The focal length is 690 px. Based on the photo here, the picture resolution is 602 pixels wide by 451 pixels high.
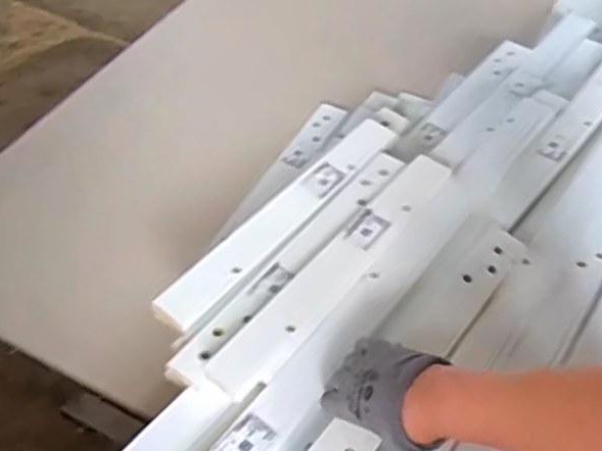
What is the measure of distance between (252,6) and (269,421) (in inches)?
39.21

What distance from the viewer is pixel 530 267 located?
82.8 centimetres

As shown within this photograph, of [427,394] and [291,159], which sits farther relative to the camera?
[291,159]

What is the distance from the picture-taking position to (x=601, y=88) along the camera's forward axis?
107.1cm

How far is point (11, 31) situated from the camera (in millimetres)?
2430

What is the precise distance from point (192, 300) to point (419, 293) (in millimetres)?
258

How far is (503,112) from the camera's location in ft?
3.385

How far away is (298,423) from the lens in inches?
26.88

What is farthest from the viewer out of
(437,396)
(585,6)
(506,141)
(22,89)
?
(22,89)

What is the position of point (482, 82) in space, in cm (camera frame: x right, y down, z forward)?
(30.1, -23.7, 113.5)

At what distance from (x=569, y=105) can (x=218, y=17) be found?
0.734m

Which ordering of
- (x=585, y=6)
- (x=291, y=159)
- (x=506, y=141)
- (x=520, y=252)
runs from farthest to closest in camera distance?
1. (x=585, y=6)
2. (x=291, y=159)
3. (x=506, y=141)
4. (x=520, y=252)

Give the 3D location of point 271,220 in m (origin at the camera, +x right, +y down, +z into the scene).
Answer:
(-0.036, -0.006, 0.845)

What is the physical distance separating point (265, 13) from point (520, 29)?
537mm

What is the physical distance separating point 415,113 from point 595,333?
0.477 m

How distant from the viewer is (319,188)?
88.9cm

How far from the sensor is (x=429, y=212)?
0.849 metres

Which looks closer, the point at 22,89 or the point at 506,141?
the point at 506,141

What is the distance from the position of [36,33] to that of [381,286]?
6.770 feet

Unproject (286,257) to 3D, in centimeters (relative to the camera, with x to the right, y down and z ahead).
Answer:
(-1.7, 3.8, 81.4)

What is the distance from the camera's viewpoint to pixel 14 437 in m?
1.412

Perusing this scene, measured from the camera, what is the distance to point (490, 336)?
79.5 cm
